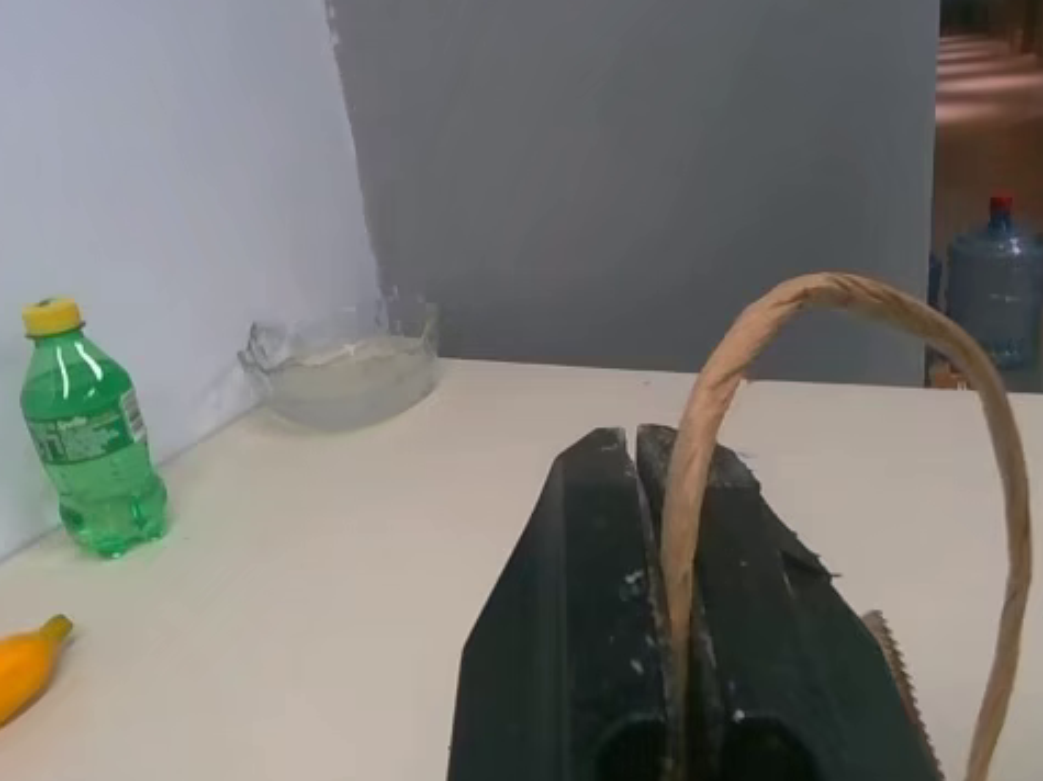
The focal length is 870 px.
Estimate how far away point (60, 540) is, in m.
0.566
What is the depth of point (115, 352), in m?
0.618
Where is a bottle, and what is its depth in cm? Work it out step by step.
Position in the image: (80, 411)
Opposite edges: (42, 300), (131, 546)
Size in the image = √((131 − 42)² + (546 − 300)²) = 262 px
Physical size ≈ 16.2 cm
Depth = focal length × physical size ÷ size in the image = 870 × 16.2 ÷ 262 = 53.8 cm
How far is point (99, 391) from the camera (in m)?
0.507
